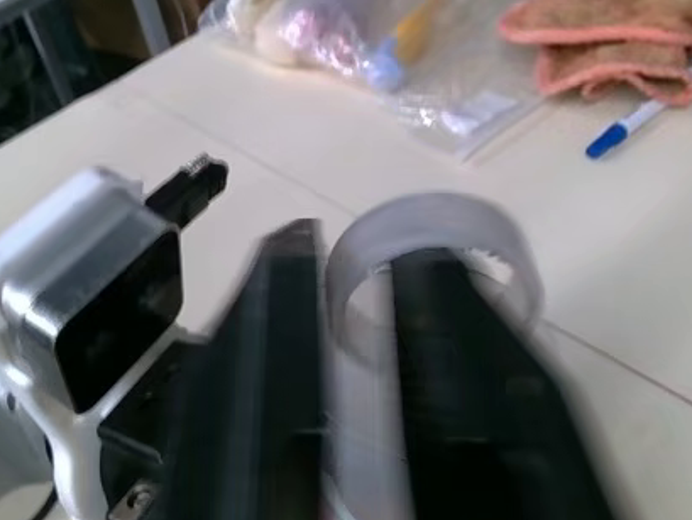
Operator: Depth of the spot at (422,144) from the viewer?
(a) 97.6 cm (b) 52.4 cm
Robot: b
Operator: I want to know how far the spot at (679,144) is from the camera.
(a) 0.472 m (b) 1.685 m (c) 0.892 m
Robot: a
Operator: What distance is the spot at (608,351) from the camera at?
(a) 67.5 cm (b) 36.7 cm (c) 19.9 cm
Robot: b
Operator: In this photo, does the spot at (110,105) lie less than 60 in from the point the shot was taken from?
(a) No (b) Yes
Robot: b
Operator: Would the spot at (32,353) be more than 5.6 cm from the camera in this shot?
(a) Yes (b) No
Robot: a
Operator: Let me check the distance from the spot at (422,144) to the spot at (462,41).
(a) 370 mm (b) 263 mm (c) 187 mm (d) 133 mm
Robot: d
